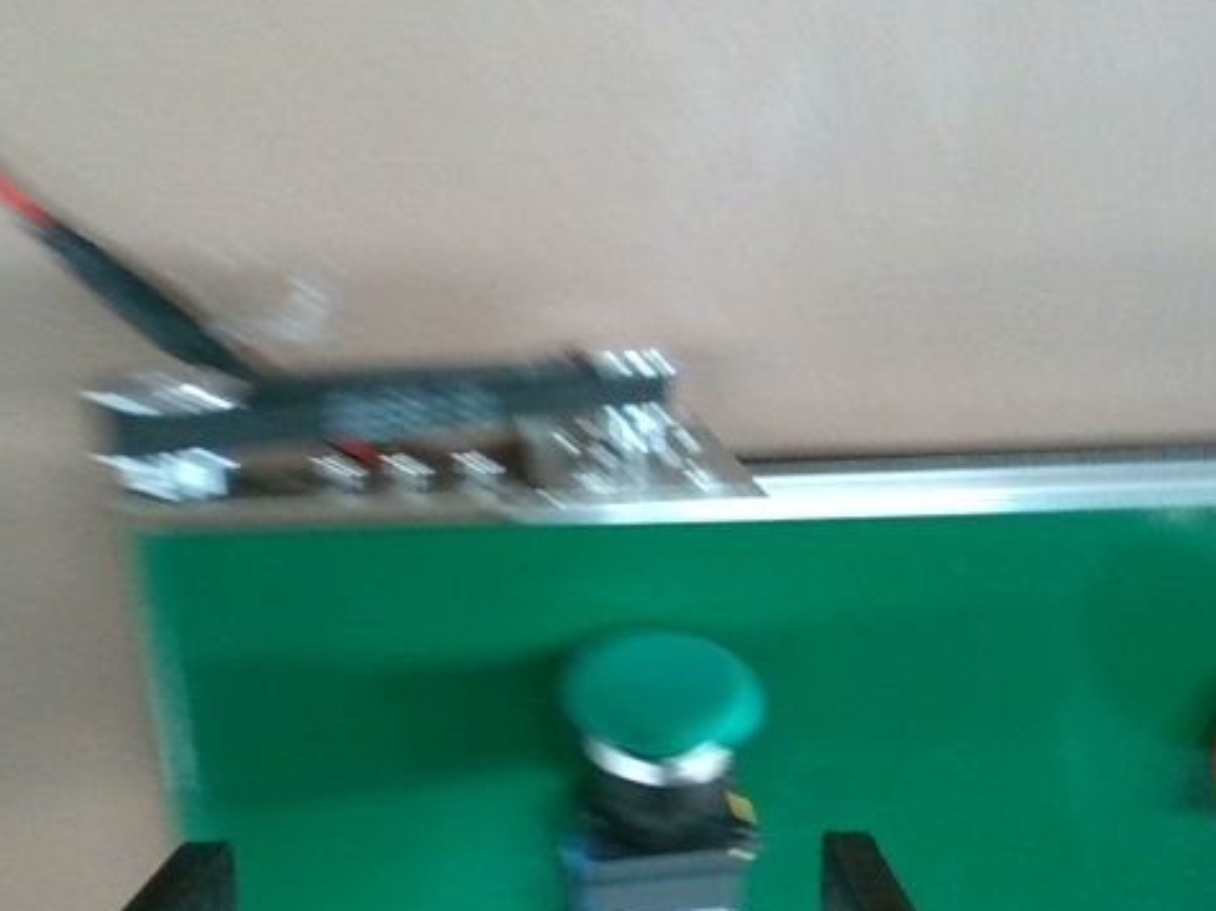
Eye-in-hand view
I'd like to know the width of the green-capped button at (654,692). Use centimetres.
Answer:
Around 2.8 cm, I'd say.
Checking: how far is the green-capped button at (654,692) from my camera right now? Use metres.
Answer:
Close to 0.215 m.
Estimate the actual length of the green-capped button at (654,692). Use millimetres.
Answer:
Estimated 44 mm.
